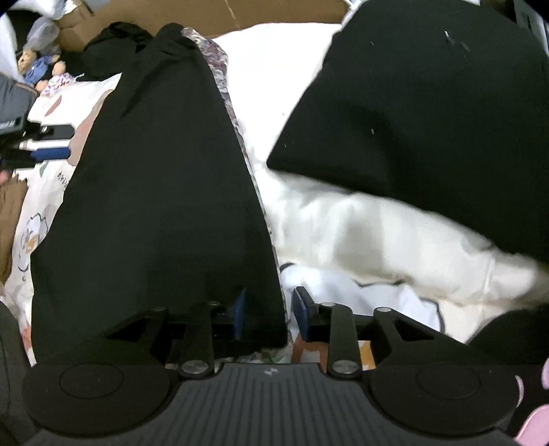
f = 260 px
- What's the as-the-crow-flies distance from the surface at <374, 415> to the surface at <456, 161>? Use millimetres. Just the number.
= 150
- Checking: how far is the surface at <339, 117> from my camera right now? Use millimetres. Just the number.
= 165
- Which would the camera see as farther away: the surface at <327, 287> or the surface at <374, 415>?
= surface at <327, 287>
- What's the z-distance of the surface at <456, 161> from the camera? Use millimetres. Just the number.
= 124
